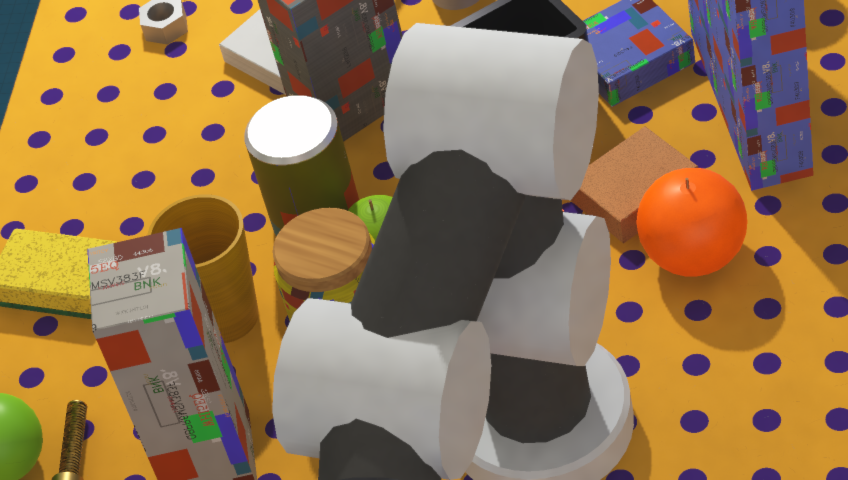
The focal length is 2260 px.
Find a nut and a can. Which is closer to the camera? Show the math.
Nut: at (164, 27), depth ≈ 199.9 cm
Can: at (299, 159), depth ≈ 173.9 cm
Depths: 173.9 < 199.9
Closer to the camera: can
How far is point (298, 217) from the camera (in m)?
1.70
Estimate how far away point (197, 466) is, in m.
1.64
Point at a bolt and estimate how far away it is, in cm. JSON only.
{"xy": [72, 441], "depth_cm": 170.7}
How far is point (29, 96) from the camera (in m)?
2.00
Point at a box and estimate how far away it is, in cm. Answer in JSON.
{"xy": [170, 359], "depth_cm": 155.0}
